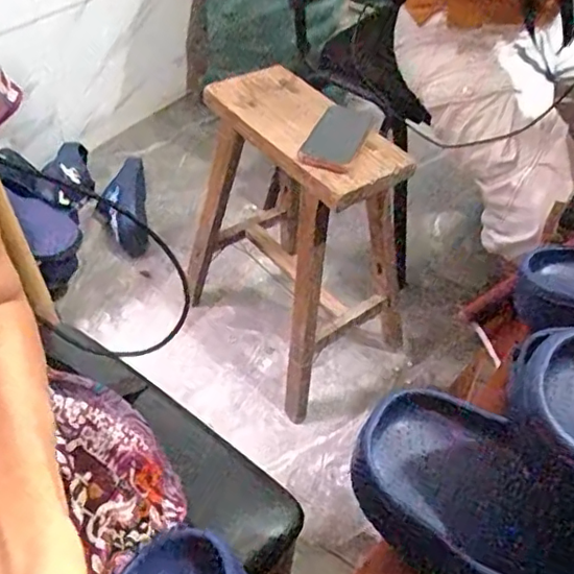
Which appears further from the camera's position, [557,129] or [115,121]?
[115,121]

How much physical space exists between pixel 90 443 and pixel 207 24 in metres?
1.62

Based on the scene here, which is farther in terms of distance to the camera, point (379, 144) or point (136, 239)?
point (136, 239)

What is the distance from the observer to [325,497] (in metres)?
0.99

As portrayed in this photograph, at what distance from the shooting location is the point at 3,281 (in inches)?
14.31

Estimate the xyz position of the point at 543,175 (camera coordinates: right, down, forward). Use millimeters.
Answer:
(421, -183, 974)

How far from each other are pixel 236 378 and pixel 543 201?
26.60 inches

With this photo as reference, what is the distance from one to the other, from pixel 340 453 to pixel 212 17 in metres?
1.34

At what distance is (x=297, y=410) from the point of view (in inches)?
45.42

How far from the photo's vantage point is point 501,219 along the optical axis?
106.7cm

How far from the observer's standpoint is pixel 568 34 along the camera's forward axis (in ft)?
3.75

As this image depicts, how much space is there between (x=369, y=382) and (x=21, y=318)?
0.95 metres

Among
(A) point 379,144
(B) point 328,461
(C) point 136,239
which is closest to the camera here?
(A) point 379,144

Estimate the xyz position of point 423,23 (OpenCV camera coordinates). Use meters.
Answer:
(0.260, -0.502, 1.130)

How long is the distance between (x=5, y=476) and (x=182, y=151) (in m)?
1.60

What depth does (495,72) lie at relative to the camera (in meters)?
1.04

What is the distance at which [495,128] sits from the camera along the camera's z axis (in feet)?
3.43

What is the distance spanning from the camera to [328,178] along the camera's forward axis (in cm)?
87.4

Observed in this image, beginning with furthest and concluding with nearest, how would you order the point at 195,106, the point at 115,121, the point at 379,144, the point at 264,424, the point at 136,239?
the point at 195,106, the point at 115,121, the point at 136,239, the point at 264,424, the point at 379,144

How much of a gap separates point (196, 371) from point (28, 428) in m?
0.94

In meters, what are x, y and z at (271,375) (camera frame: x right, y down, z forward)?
(-0.032, 0.185, 1.260)

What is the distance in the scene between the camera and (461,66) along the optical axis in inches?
42.39
